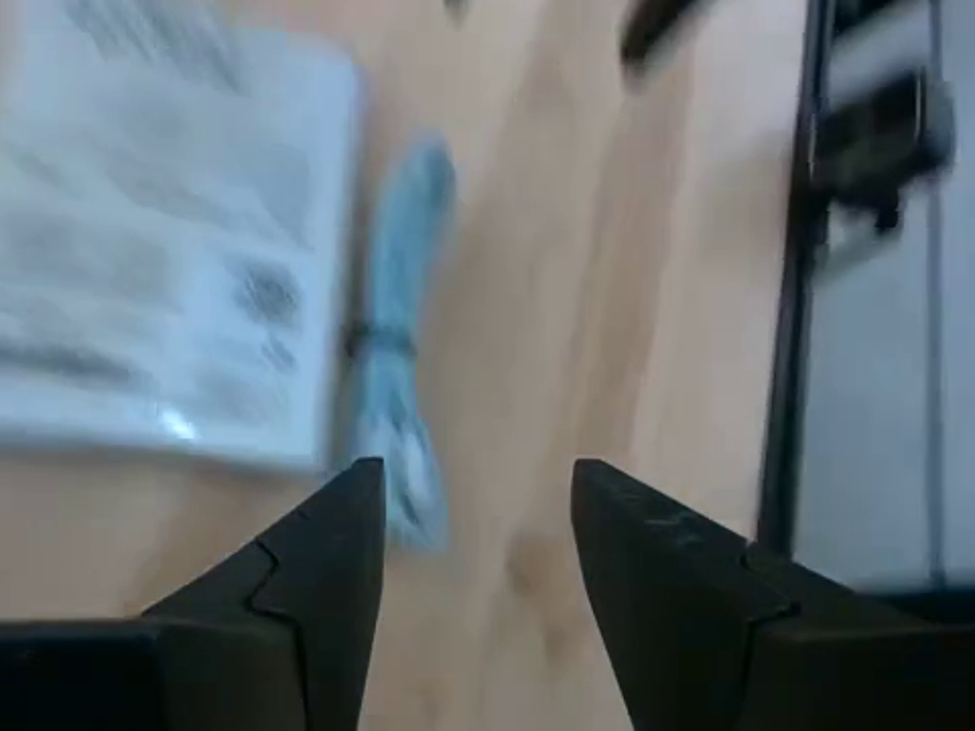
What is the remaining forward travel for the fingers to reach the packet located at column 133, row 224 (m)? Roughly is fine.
Approximately 0.05 metres.
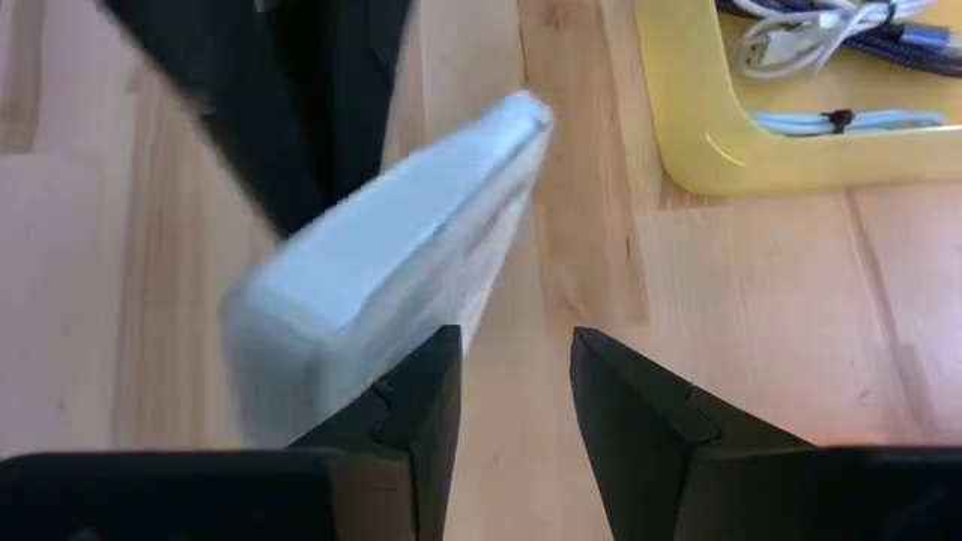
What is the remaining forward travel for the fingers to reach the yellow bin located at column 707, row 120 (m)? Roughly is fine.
Approximately 0.08 metres.
